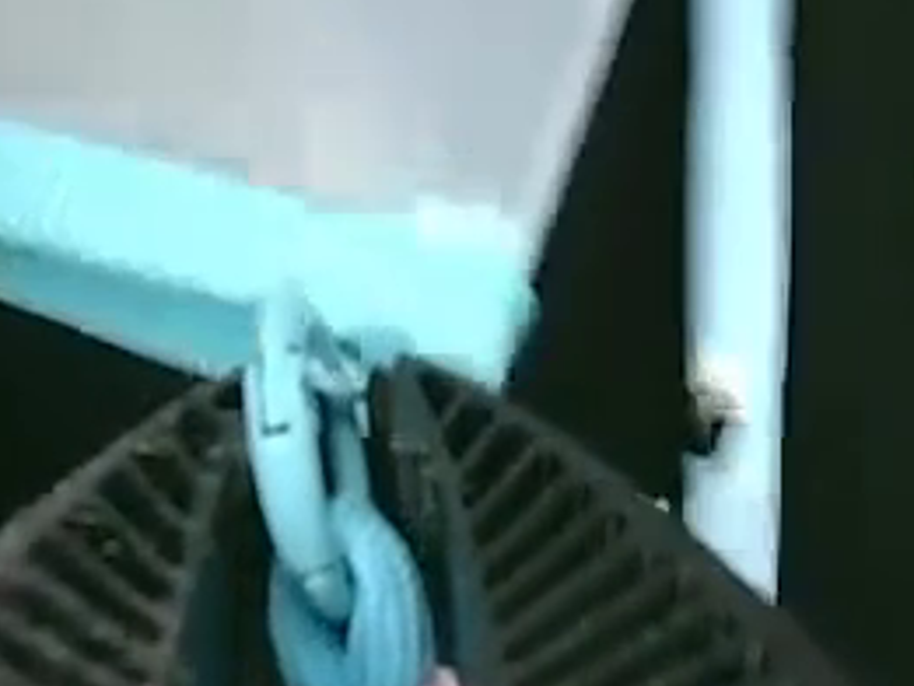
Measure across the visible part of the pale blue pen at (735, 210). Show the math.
Real size ~ 1.3 cm
Edges: (688, 210), (789, 212)
Size in pixels = sqrt((789 - 688)**2 + (212 - 210)**2) = 101 px
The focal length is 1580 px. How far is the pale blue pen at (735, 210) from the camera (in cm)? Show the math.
Depth = focal length * real size / size in pixels = 1580 * 1.3 / 101 = 20.3 cm
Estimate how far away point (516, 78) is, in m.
0.205
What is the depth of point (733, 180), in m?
0.199
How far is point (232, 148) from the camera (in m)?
0.199
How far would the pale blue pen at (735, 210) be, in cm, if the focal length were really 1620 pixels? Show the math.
Depth = focal length * real size / size in pixels = 1620 * 1.3 / 101 = 20.9 cm
